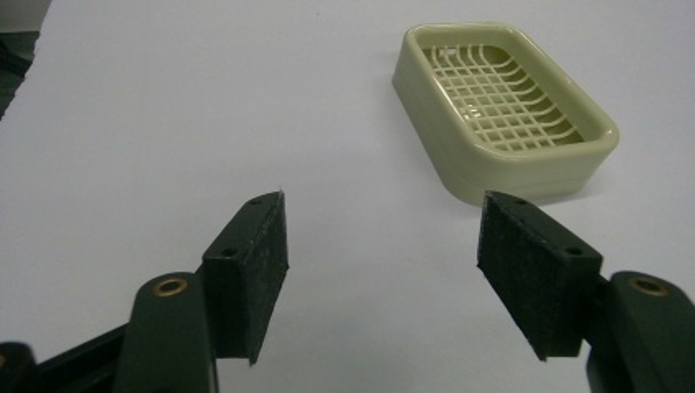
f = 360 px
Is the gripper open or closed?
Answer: The gripper is open, with a clear gap between its jaws.
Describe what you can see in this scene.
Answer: A pale green soap dish with a grid-like insert sits on a plain white surface. The black jaws of a gripper reach in from the bottom of the view, with the dish beyond them toward the upper right.
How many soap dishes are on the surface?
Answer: Just one.
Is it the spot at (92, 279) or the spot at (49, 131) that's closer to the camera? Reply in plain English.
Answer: That's the spot at (92, 279).
